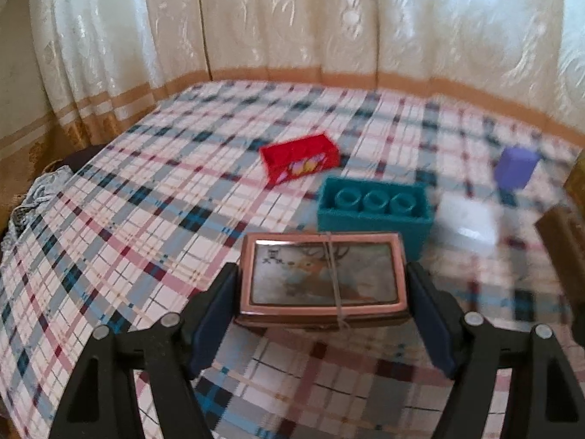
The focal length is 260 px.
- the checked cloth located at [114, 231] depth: 180 mm
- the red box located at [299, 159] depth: 210 mm
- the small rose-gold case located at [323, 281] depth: 104 mm
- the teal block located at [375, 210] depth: 143 mm
